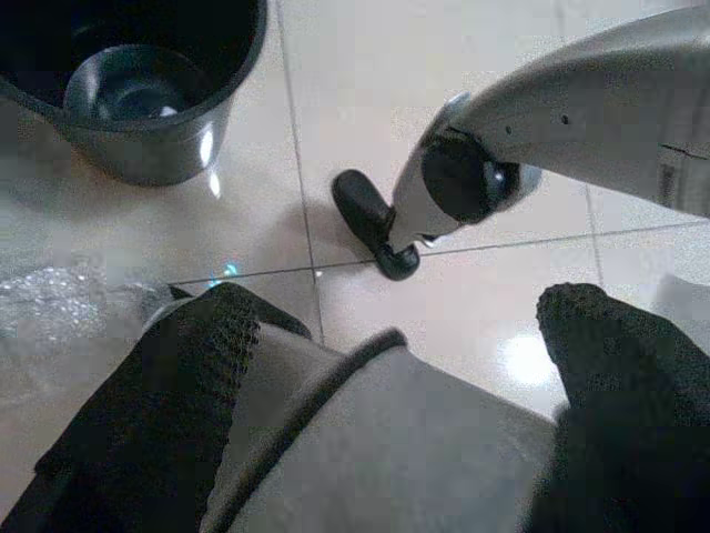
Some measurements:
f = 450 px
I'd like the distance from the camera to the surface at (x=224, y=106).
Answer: Roughly 43.1 centimeters
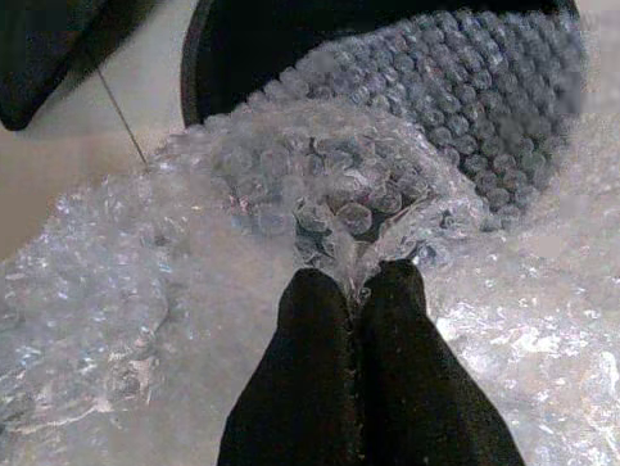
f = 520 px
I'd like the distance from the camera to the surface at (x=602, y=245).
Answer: Roughly 13.3 centimeters
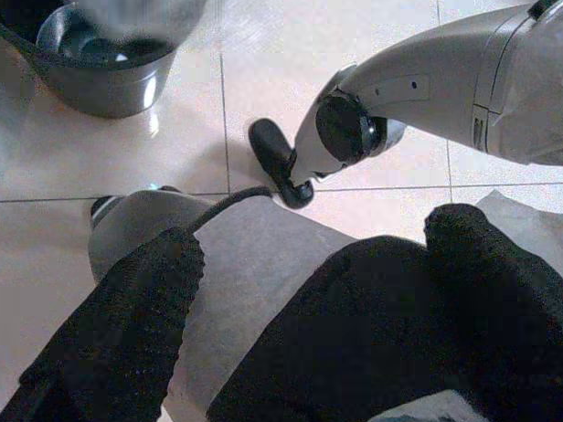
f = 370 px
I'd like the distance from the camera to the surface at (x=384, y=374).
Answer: Roughly 7.8 centimeters
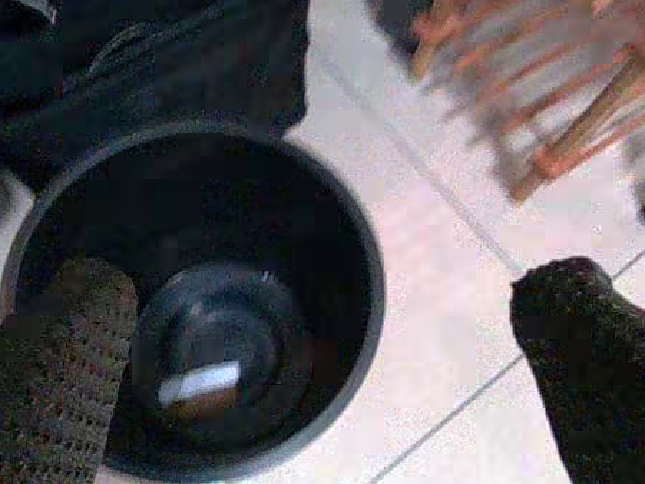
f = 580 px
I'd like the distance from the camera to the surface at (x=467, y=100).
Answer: Roughly 70.9 centimeters
